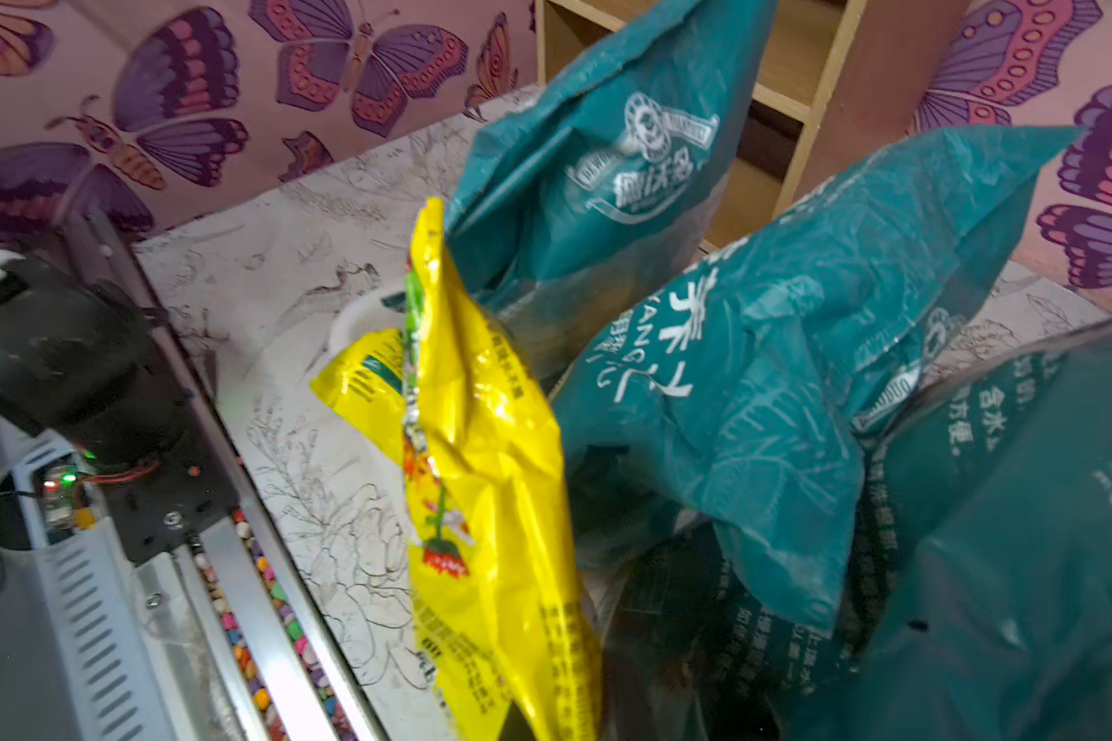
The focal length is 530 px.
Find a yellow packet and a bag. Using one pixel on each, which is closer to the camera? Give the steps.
Yellow packet: at (456, 458), depth ≈ 8.1 cm
Bag: at (592, 182), depth ≈ 20.7 cm
Compare the depths: 8.1 < 20.7
Closer to the camera: yellow packet
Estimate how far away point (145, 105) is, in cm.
54.2
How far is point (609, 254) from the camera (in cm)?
23.2
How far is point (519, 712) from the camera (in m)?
0.079
